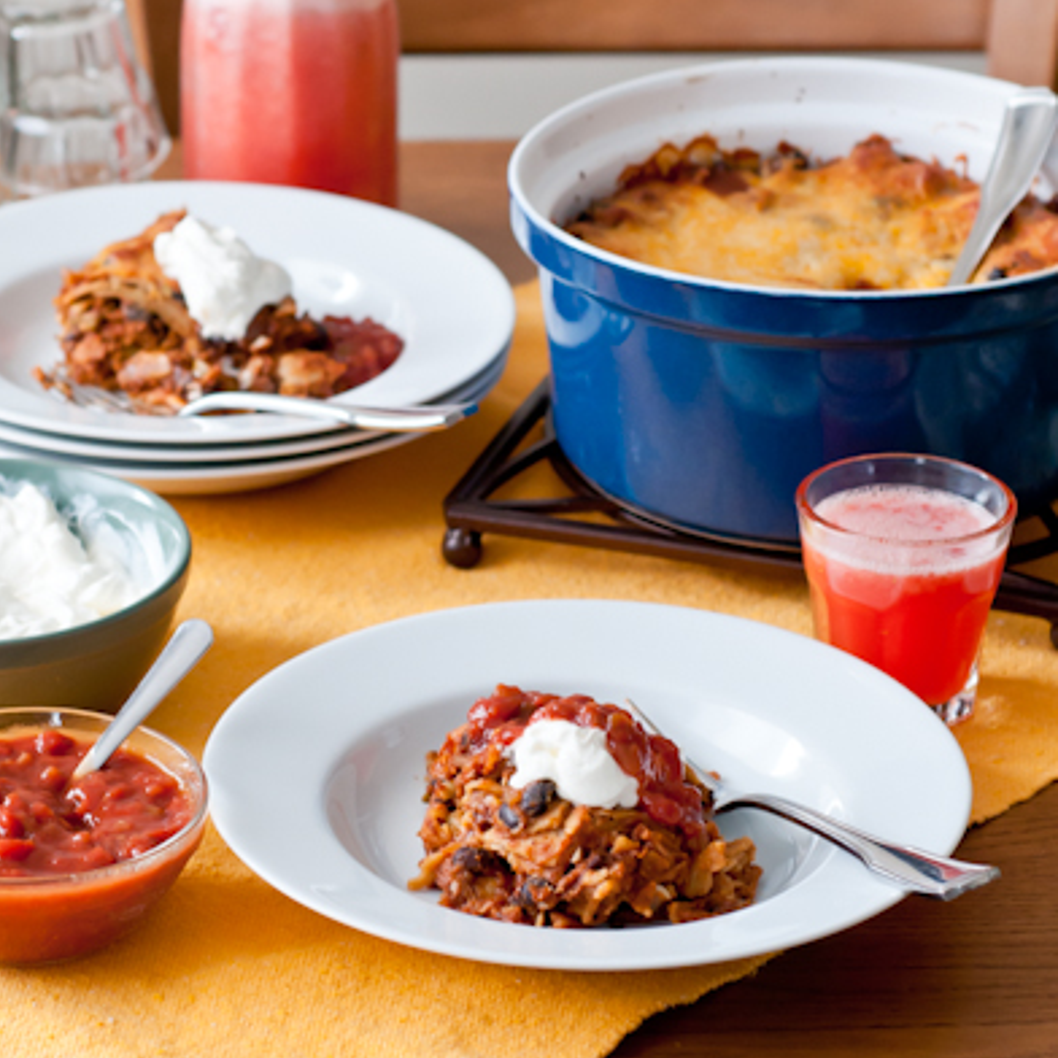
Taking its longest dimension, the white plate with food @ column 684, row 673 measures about 9.4 inches.
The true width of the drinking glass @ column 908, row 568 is 2.7 inches.
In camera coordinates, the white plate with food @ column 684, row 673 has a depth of 37.9 inches.
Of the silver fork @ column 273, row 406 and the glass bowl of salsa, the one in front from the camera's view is the glass bowl of salsa.
